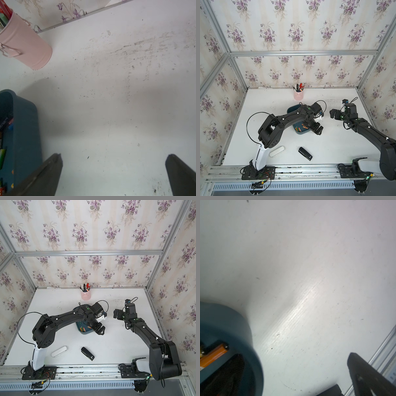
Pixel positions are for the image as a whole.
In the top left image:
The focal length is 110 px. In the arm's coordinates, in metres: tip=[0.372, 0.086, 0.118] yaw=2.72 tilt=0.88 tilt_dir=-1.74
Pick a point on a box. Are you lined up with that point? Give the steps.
Box: at (25, 119)
Going straight down, the gripper lands at: (129, 152)
Offset right in the image ≈ -0.205 m
Offset up in the image ≈ 0.056 m
Image right, in the arm's axes = (cos(yaw), sin(yaw)) = (cos(2.72), sin(2.72)) = (-0.912, 0.409)
Image up, in the arm's axes = (-sin(yaw), cos(yaw)) = (-0.409, -0.912)
Move = offset right × image right + offset up × image up = -0.205 × (-0.912, 0.409) + 0.056 × (-0.409, -0.912) = (0.164, -0.135) m
Goal = tip + move = (0.372, 0.086) + (0.164, -0.135) = (0.536, -0.049) m
Distance to move = √(0.164² + (-0.135)²) = 0.212 m
Lined up (within 0.02 m)? 0.212 ≥ 0.02, so no
